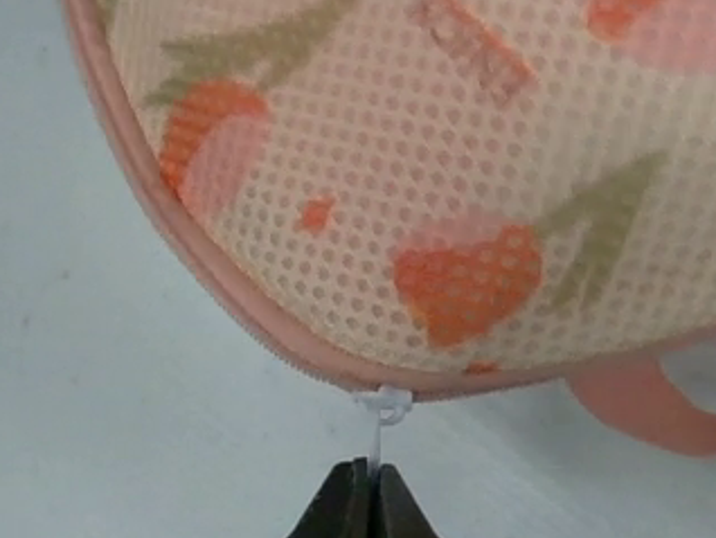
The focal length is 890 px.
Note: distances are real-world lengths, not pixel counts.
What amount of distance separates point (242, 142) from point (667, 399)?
0.385ft

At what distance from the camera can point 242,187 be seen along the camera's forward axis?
0.511 ft

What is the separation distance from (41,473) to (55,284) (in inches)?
2.41

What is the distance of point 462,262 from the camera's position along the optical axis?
142 millimetres

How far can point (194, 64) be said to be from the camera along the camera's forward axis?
0.533ft

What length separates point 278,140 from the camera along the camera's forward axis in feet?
0.506

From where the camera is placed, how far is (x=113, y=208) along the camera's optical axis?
0.259 m

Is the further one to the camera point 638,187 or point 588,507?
point 588,507

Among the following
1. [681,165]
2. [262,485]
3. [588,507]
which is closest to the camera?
[681,165]

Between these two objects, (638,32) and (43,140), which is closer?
(638,32)

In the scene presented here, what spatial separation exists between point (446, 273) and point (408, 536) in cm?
5.1

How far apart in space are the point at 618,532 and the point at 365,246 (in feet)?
0.374

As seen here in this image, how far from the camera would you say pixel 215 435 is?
253 mm

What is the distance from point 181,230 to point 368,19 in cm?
4.9

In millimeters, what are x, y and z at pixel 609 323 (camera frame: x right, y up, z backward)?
(39, -8, -136)

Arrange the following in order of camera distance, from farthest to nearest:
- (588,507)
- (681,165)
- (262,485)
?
1. (262,485)
2. (588,507)
3. (681,165)

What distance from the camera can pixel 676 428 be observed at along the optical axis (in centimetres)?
20.6

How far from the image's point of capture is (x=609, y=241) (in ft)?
0.443

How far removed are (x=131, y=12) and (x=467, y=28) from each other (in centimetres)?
6.6

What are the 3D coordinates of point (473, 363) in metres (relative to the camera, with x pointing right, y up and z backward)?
(0.019, -0.015, -0.142)

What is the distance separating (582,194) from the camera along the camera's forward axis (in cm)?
13.6

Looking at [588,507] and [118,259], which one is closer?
[588,507]

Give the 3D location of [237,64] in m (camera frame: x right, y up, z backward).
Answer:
(-0.021, 0.035, -0.159)
